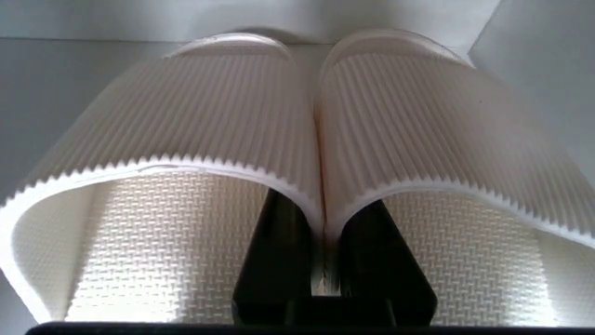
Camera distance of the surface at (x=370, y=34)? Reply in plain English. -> Approximately 18.2cm.
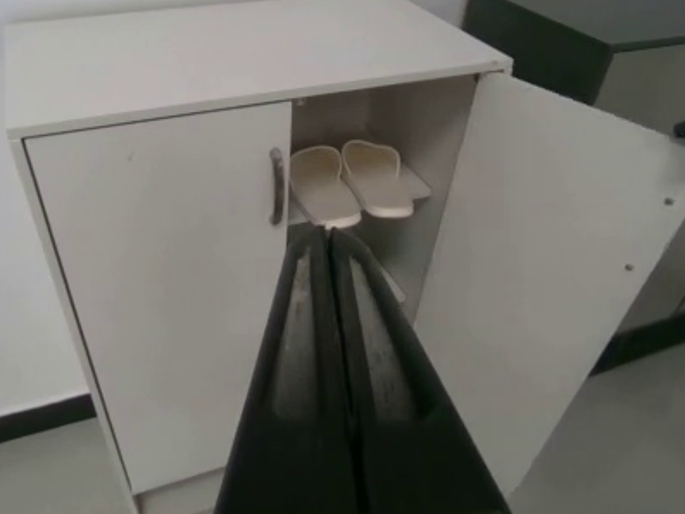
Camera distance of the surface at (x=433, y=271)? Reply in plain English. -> Approximately 97.1cm.
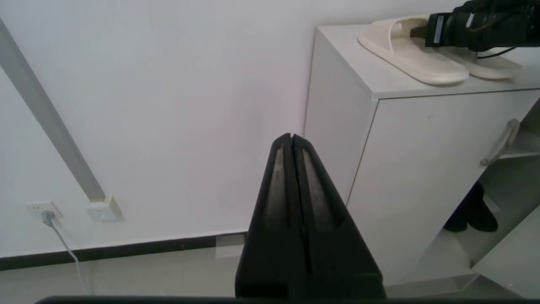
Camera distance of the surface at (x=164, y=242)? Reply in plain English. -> Approximately 107.9cm.
